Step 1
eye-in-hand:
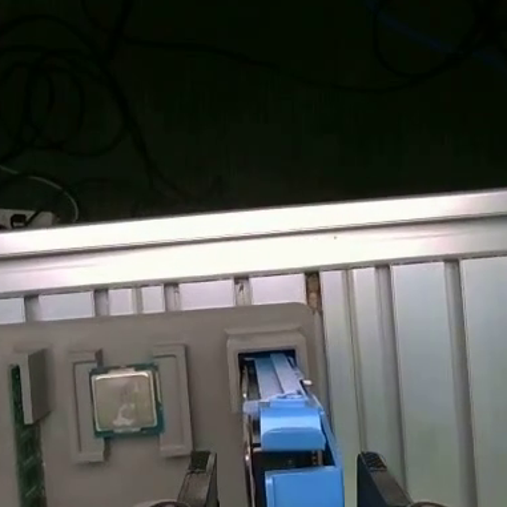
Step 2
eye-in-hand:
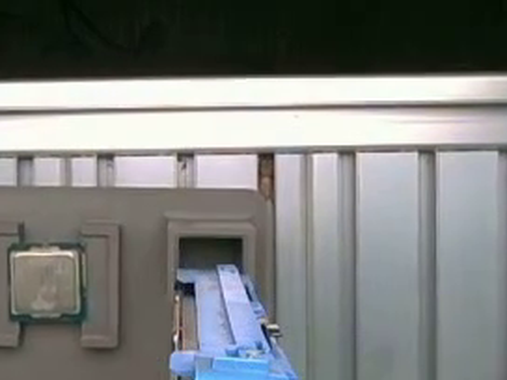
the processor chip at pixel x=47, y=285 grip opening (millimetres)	35
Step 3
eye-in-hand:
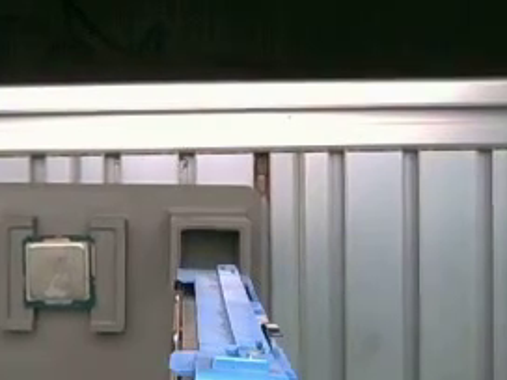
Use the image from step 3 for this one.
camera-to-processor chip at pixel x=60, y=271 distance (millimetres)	376
